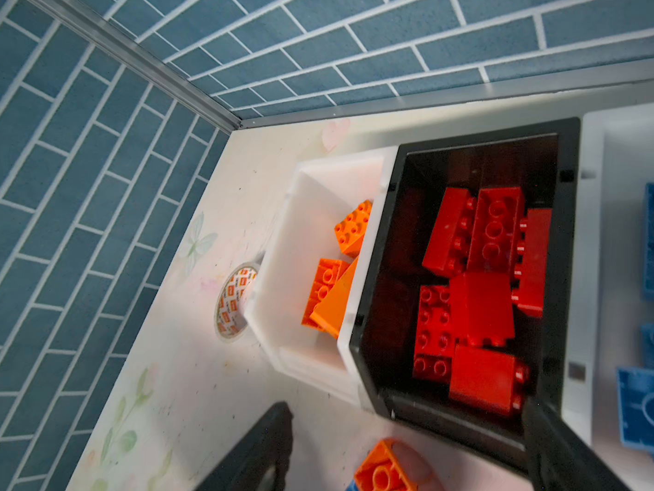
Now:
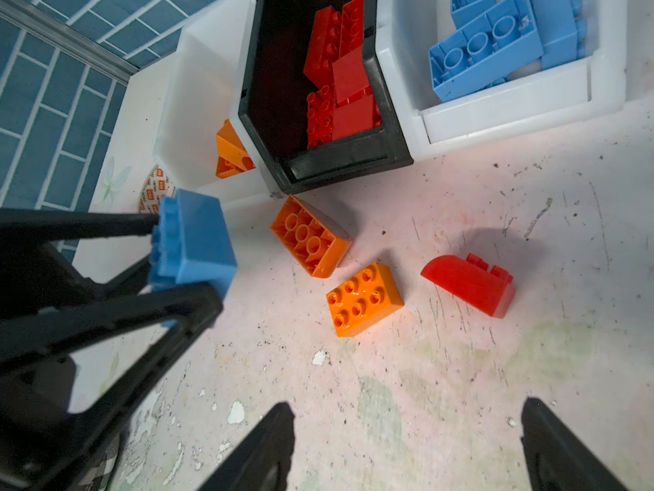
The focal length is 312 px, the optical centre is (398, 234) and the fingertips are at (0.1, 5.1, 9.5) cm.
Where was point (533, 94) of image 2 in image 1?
out of view
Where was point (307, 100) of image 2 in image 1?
[420, 292]
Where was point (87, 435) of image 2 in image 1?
out of view
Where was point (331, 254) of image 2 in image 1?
out of view
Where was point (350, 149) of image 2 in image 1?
[478, 436]
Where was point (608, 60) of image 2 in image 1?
out of view
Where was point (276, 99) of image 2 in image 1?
[388, 296]
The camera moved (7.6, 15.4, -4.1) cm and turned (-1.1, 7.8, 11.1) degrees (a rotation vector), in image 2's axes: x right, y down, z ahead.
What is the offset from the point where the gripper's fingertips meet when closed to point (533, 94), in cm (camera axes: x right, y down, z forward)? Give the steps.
Match in image 1: out of view, so can't triangulate
Estimated depth: about 17.5 cm
Right of the camera: about 7.6 cm
Down from the camera: about -7.4 cm
Offset = (right, down, depth) - fingertips = (7.6, -7.4, 17.5) - (0.1, 5.1, 9.5) = (7.5, -12.5, 8.0) cm
If I closed now, would that point be between the fingertips? no
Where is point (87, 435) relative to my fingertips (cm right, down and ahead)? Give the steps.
Match in image 1: out of view, so can't triangulate
Estimated depth: about 9.7 cm
Right of the camera: about -9.8 cm
Down from the camera: about 5.8 cm
Offset = (right, down, depth) - fingertips = (-9.8, 5.8, 9.7) - (0.1, 5.1, 9.5) = (-9.9, 0.7, 0.2) cm
If I closed now, would that point be between the fingertips? no
